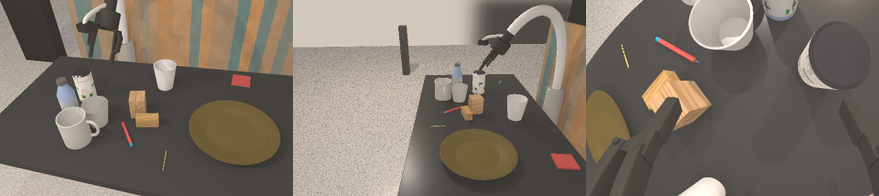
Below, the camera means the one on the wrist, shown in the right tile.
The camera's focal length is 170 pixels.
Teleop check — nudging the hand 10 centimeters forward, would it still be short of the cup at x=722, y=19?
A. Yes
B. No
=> A
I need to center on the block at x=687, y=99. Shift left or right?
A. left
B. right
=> A
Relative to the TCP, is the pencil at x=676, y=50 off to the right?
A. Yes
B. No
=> B
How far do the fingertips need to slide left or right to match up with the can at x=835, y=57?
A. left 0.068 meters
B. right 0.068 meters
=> B
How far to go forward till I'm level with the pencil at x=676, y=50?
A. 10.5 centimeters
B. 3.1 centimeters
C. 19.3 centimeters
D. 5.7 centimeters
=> C
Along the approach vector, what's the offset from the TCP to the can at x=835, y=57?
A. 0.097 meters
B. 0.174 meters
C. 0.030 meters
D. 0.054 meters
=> D
